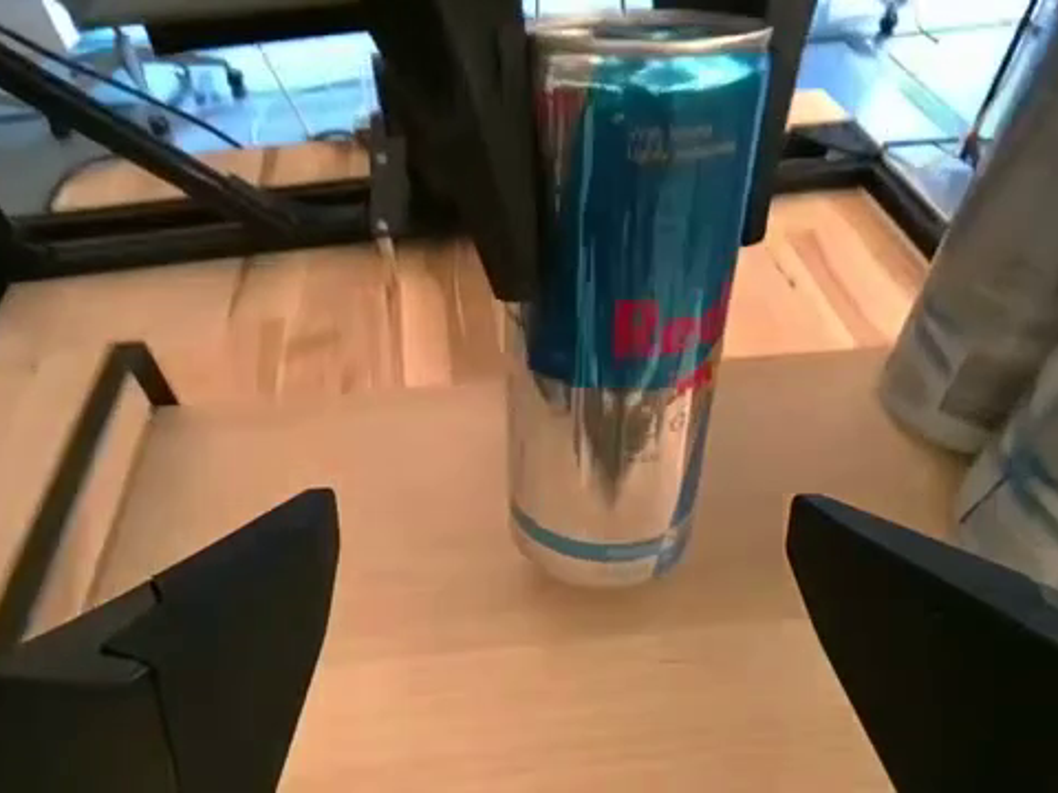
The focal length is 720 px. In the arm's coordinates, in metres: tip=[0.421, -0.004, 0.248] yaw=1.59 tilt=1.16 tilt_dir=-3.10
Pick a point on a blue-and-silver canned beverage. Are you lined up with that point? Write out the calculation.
Blue-and-silver canned beverage: pixel (649, 78)
Where the gripper would land if it went straight down: (576, 765)
Gap right in the picture ≈ 0.015 m
Gap up in the picture ≈ 0.063 m
Picture right, in the arm's axes = (cos(yaw), sin(yaw)) = (cos(1.59), sin(1.59)) = (-0.019, 1.000)
Picture up, in the arm's axes = (-sin(yaw), cos(yaw)) = (-1.000, -0.019)
Move = gap right * picture right + gap up * picture up = 0.015 * (-0.019, 1.000) + 0.063 * (-1.000, -0.019) = (-0.063, 0.014) m
Target = tip + move = (0.421, -0.004) + (-0.063, 0.014) = (0.358, 0.010) m
Distance to move = sqrt((-0.063)^2 + 0.014^2) = 0.065 m
Lined up (within 0.02 m)? 0.065 >= 0.02, so no
